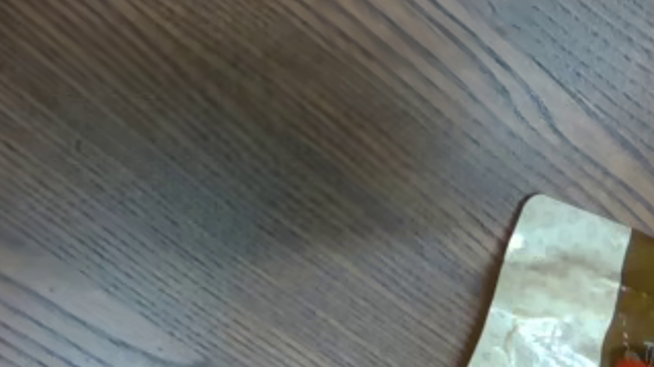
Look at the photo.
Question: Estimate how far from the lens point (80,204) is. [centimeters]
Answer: about 24.8 centimetres

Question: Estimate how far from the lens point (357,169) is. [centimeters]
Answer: about 23.8 centimetres

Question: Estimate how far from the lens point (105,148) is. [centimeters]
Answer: about 24.2 centimetres

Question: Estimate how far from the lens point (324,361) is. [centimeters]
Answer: about 25.8 centimetres

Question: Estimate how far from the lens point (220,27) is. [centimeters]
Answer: about 22.9 centimetres

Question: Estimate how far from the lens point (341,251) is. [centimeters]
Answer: about 24.6 centimetres

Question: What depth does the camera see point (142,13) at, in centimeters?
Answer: about 22.9 centimetres

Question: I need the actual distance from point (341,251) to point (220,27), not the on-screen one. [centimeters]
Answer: about 8.8 centimetres

